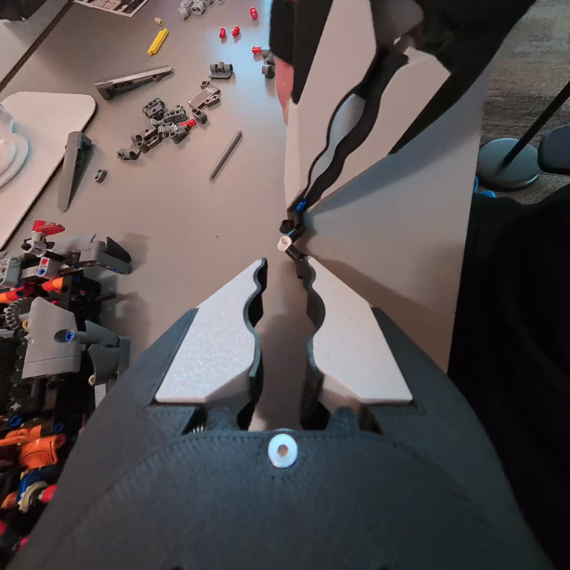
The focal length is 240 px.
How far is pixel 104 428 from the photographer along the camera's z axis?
57 millimetres

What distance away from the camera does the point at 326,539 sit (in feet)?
0.127

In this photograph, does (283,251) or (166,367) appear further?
(283,251)

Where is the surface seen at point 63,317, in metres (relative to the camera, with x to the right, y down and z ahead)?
(-0.131, 0.019, 0.141)

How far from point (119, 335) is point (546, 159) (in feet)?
1.717

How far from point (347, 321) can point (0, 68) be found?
0.620m

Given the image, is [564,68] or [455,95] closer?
[455,95]

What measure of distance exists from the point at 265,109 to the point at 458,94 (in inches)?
6.61

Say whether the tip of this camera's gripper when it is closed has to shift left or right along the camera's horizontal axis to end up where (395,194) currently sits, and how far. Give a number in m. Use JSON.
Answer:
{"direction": "right", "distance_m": 0.081}

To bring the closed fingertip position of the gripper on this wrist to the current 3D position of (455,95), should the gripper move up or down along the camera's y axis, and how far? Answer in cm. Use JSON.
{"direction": "up", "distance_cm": 7.9}

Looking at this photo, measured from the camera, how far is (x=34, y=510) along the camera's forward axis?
0.425 feet

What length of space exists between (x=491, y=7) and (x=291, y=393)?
7.87 inches

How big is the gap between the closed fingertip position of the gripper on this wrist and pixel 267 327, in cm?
4.7

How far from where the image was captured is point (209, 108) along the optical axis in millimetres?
243

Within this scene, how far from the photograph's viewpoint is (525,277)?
19.9cm

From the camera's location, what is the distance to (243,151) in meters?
0.216

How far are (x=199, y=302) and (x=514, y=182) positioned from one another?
1.256 meters

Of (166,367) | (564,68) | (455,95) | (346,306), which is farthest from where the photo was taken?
(564,68)

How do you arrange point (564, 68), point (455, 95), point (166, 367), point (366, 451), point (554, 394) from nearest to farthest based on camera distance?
1. point (366, 451)
2. point (166, 367)
3. point (455, 95)
4. point (554, 394)
5. point (564, 68)

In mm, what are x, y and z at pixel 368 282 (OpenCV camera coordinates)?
(56, -2, 160)

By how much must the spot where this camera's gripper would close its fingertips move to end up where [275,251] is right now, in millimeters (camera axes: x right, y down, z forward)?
(-7, -10, 28)

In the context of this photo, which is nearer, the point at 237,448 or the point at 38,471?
the point at 237,448

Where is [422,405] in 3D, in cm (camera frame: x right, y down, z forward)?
(3.5, 3.1, 6.1)

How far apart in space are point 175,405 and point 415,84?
6.50 inches

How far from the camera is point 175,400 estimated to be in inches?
2.46

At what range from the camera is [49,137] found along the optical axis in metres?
0.271

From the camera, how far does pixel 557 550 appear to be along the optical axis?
0.189 m
